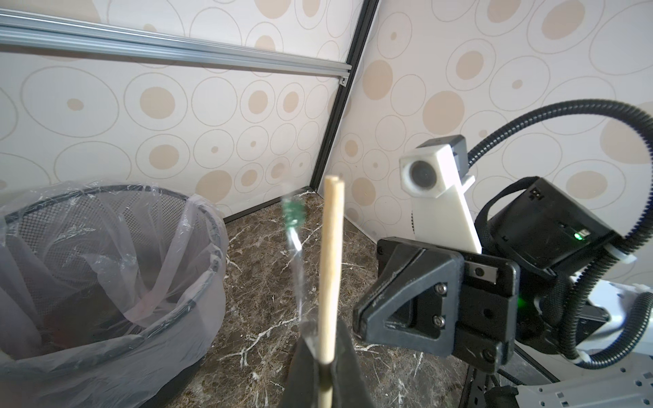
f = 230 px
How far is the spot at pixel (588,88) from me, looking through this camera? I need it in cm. Roughly 45.2 centimetres.
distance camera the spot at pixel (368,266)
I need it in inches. Roughly 28.6 inches.
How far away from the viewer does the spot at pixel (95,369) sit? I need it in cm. I'd estimate 19.0 centimetres.
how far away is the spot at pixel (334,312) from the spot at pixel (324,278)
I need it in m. Looks like 0.011 metres.
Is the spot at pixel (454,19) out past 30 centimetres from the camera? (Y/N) Y.
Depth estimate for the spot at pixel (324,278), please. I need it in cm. Roughly 6.3 centimetres.
